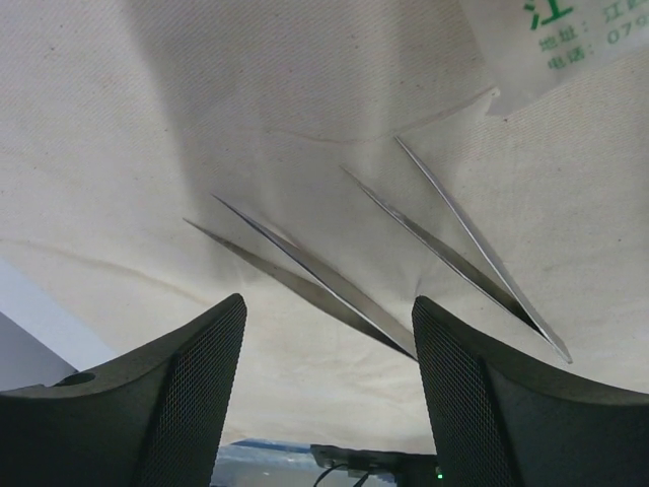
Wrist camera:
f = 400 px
Query: Can you tell me whether the spot at x=264, y=199 or the spot at x=362, y=113 is closer to the camera?
A. the spot at x=362, y=113
B. the spot at x=264, y=199
Result: A
Query: Can you tell me whether the spot at x=60, y=29 or the spot at x=195, y=322 is closer to the camera?
A. the spot at x=195, y=322
B. the spot at x=60, y=29
Result: B
Query: Can you tell me whether the spot at x=213, y=195 or the spot at x=559, y=362 is closer to the camera?
A. the spot at x=213, y=195
B. the spot at x=559, y=362
Result: A
Query: i need the depth for the spot at x=470, y=328
A. 108 mm
B. 227 mm
C. 478 mm
D. 1007 mm
Result: A
Query: how far is the spot at x=195, y=322 from the spot at x=264, y=199 in real life
A. 41 mm
B. 20 mm
C. 10 mm
D. 5 mm
Result: A
Query: Give the 3D distance separating the spot at x=60, y=29 and the spot at x=362, y=113.
A. 34 mm
B. 7 mm
C. 72 mm
D. 16 mm
Result: C
